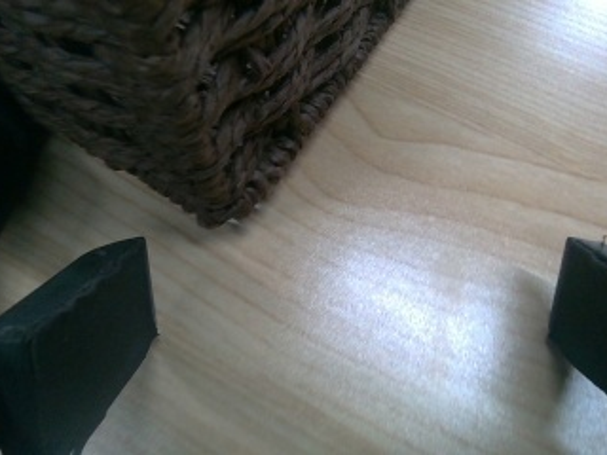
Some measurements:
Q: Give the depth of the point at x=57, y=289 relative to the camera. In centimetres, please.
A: 6.5 cm
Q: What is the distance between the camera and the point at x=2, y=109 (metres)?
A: 0.111 m
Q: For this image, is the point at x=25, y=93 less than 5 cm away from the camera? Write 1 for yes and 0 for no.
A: 0
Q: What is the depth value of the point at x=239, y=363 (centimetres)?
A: 9.6 cm
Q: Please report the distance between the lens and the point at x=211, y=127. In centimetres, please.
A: 7.8 cm
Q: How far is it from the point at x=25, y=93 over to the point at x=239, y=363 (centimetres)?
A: 8.0 cm
